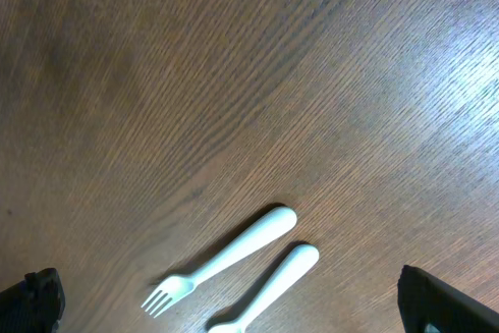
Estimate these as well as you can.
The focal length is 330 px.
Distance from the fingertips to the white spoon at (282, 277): 0.19 m.
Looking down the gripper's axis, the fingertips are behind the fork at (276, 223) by 0.13 m.
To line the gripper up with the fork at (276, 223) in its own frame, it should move 0.04 m to the right and 0.07 m down.
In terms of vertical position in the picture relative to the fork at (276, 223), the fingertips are further down.
